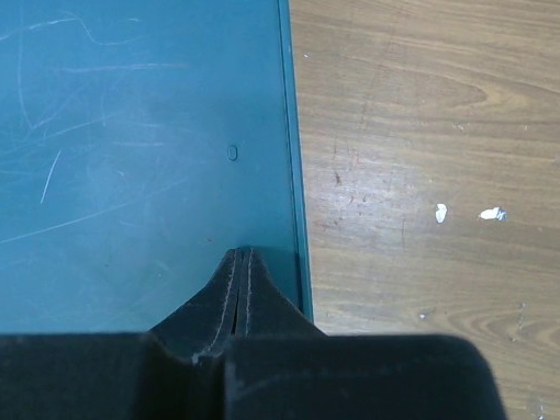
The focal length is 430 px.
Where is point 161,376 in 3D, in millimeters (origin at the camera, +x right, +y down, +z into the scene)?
(-12, 16, 42)

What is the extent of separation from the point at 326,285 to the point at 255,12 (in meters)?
0.21

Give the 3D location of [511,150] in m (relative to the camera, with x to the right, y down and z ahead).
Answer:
(0.163, -0.042, 0.308)

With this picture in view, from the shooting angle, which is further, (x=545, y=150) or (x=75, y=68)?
(x=545, y=150)

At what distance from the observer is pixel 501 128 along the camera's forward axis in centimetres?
30.7

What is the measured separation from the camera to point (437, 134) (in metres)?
0.31

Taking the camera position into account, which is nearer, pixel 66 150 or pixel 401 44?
pixel 66 150

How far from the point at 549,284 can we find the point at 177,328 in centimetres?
31.7

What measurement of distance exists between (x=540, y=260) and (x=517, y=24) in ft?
0.55

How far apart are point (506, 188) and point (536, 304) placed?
8.7 cm

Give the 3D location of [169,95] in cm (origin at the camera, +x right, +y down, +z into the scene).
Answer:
(-3.8, -4.0, 14.8)

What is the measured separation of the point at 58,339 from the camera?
0.03m

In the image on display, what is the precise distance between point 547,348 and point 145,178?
0.31 metres

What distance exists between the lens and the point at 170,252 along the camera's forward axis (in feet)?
0.50

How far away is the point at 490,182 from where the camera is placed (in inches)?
12.18

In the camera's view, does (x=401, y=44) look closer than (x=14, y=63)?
No

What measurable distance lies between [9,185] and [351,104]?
224mm

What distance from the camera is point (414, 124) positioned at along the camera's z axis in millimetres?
307

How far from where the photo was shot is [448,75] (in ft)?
1.00

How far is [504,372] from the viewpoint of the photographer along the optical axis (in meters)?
0.32

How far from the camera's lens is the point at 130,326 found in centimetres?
15.5
